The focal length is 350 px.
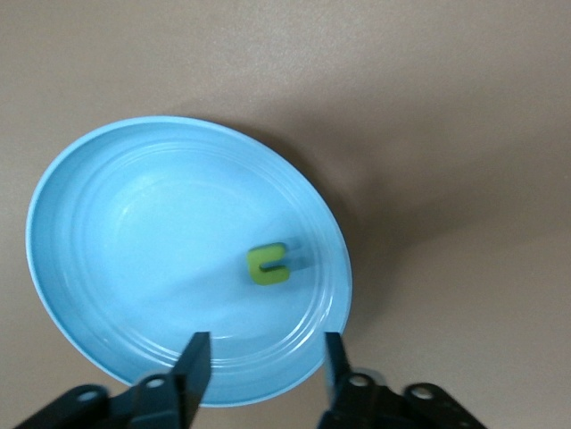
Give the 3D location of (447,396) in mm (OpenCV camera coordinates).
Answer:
(49, 55, 106)

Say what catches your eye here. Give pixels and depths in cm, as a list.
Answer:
- round blue plate [98, 197]: 21.3 cm

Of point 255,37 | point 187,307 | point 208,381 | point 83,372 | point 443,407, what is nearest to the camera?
point 443,407

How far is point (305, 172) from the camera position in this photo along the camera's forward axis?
20.3 cm

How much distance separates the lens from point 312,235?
20.4 centimetres

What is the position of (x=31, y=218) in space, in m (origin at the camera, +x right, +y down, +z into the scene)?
(-0.148, 0.000, 0.198)

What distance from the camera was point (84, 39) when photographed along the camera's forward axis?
7.39 inches

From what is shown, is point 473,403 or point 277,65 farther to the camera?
point 473,403

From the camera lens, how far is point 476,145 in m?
0.190

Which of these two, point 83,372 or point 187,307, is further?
point 83,372

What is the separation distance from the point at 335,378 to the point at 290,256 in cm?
10.0

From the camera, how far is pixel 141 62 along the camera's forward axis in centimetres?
18.9

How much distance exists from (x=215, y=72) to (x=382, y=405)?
0.174 m

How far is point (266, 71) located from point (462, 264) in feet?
0.541

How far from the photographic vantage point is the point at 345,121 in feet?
0.628

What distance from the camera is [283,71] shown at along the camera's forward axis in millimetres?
185

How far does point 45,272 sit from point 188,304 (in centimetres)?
9.1

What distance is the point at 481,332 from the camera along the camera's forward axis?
23.2cm
